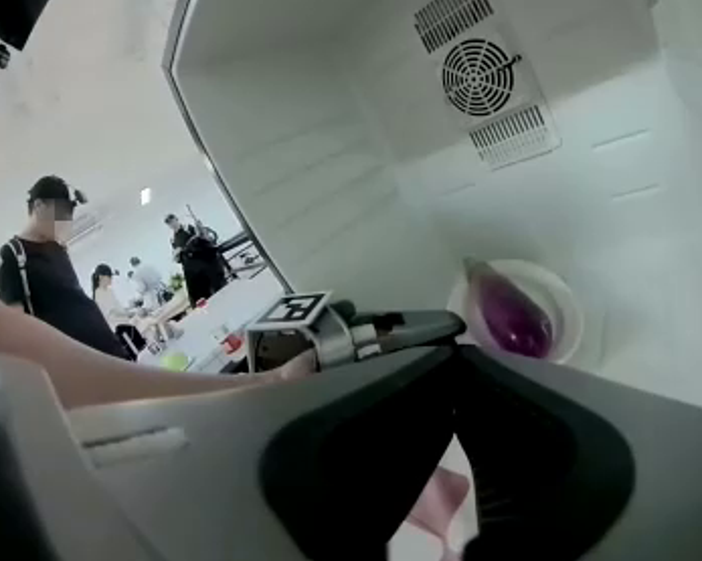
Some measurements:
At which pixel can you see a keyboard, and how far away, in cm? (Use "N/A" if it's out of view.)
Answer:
N/A
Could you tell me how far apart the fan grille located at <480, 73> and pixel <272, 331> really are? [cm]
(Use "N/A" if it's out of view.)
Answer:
31.5
